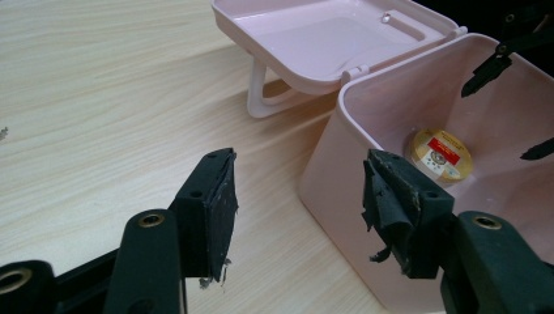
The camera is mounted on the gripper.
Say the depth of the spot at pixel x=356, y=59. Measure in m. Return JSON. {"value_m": 0.245}
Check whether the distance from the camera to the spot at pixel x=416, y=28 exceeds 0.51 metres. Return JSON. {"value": false}
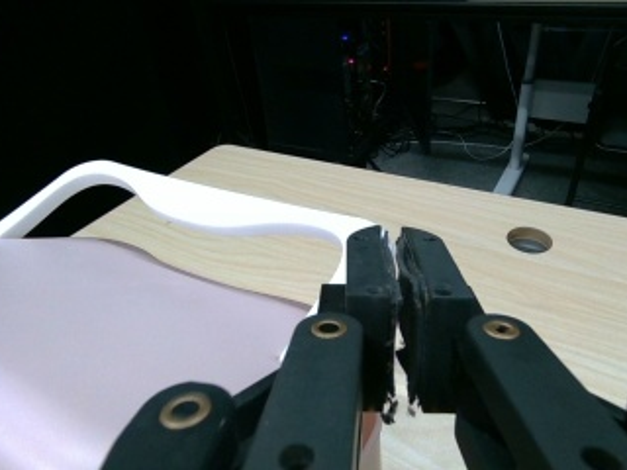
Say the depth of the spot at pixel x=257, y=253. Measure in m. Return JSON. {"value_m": 0.516}
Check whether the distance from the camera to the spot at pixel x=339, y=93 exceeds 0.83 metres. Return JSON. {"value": true}
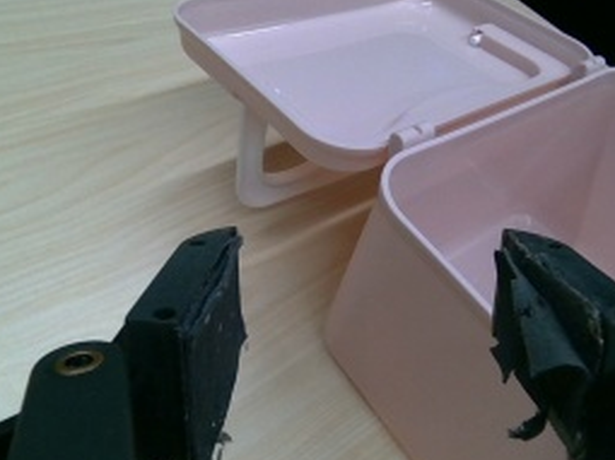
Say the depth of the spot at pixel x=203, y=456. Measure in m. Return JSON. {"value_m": 0.079}
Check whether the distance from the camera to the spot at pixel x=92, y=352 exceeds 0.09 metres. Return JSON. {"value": false}
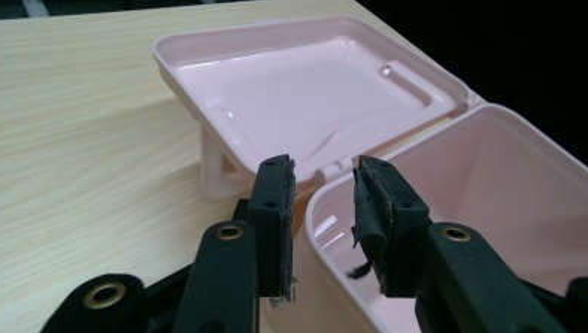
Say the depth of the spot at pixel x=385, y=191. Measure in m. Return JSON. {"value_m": 0.086}
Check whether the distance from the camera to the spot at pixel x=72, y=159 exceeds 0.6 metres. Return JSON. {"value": false}
